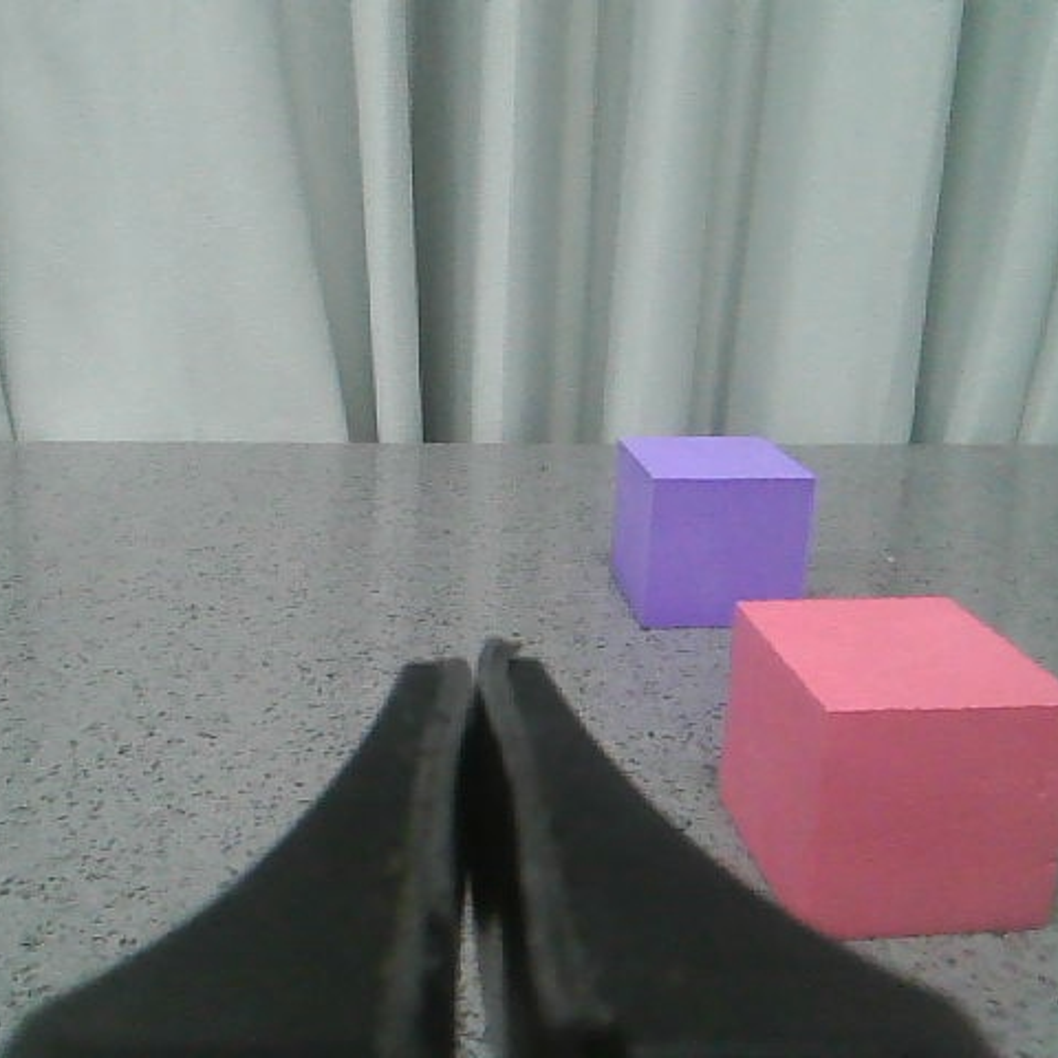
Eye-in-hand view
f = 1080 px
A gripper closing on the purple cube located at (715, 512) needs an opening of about 7.6 cm.
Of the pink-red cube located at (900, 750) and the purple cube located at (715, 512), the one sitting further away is the purple cube.
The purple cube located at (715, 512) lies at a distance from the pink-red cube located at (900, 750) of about 16.8 cm.
